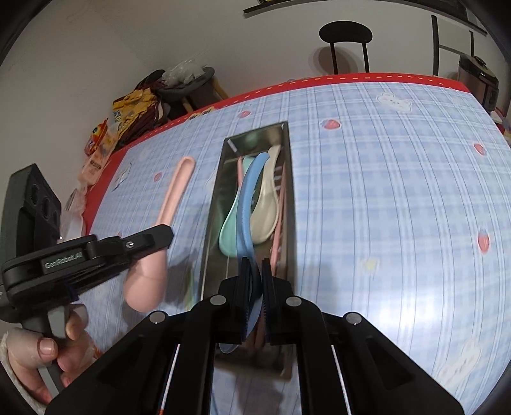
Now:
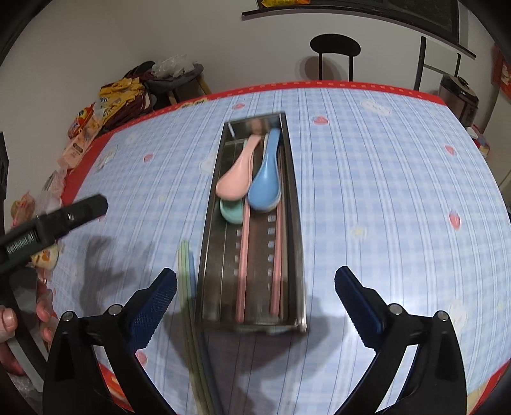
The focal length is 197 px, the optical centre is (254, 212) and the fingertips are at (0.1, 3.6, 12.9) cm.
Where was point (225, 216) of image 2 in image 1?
[222, 248]
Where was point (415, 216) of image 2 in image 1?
[438, 241]
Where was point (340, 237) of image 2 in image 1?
[348, 273]
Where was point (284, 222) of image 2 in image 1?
[283, 255]
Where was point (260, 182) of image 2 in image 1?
[257, 208]
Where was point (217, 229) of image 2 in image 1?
[215, 264]
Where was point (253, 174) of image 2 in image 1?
[252, 198]
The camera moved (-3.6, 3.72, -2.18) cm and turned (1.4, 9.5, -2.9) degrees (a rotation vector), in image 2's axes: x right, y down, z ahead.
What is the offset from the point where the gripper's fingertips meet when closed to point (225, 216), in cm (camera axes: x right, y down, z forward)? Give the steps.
In image 1: (222, 248)
Lens distortion: small
With the camera's turn undone = (222, 248) rotated by (-1.4, -9.5, 2.9) degrees = (185, 252)
Parallax in x = 185 - 225 = -40 px
Pixels from centre = 185 - 254 = -69 px
Depth = (focal length * move right - pixels from centre * move ahead) / parallax = (197 * (-3.6) - (-69) * (-2.18)) / (-40) = (-709.2 - 150.42) / (-40) = -859.62 / (-40) = 21.5 cm
Right of the camera = (x - centre x) * depth / focal length = (225 - 254) * 21.5 / 197 = -3.2 cm
Down from the camera = (y - centre y) * depth / focal length = (216 - 212) * 21.5 / 197 = 0.4 cm
Offset = (right, down, depth) - fingertips = (-3.2, 0.4, 21.5) - (0.1, 3.6, 12.9) = (-3.3, -3.2, 8.6) cm
Between the fingers? no
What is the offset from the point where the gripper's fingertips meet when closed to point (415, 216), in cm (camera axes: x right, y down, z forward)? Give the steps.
In image 1: (438, 241)
Lens distortion: too large to triangulate
Estimated depth ≈ 18.2 cm
Right of the camera ≈ 19.7 cm
Down from the camera ≈ 0.5 cm
Offset = (right, down, depth) - fingertips = (19.7, 0.5, 18.2) - (0.1, 3.6, 12.9) = (19.6, -3.1, 5.3) cm
Between the fingers? no
